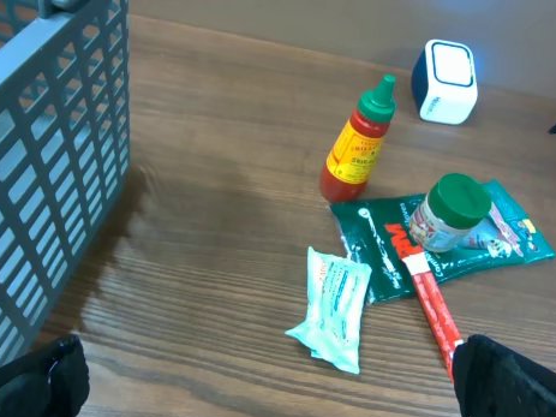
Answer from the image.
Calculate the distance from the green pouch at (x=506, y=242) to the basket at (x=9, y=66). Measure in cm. Just about 56cm.
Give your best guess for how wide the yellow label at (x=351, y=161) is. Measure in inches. 2in, roughly.
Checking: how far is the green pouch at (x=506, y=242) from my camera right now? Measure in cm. It's 52cm away.
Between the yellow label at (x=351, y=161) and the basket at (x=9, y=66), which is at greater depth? The yellow label is further away.
